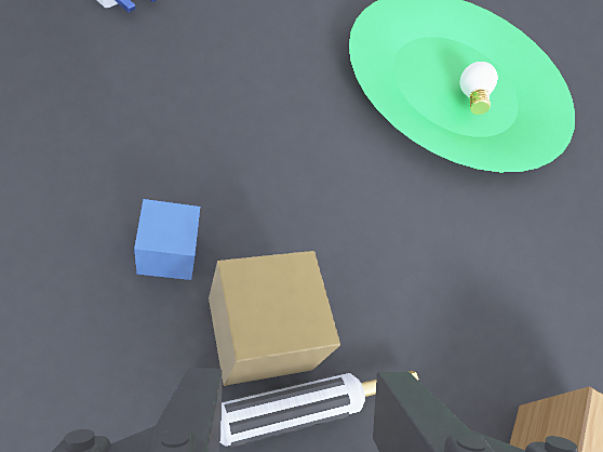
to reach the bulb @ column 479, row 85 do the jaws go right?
Yes.

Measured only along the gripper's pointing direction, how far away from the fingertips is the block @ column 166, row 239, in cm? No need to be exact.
Roughly 13 centimetres.

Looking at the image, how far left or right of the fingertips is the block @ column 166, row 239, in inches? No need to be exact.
Left by 2 inches.

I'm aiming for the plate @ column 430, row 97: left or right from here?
Right.

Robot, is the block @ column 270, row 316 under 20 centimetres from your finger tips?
Yes.

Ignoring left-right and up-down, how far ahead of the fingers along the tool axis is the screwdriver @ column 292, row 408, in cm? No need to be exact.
Roughly 10 centimetres.

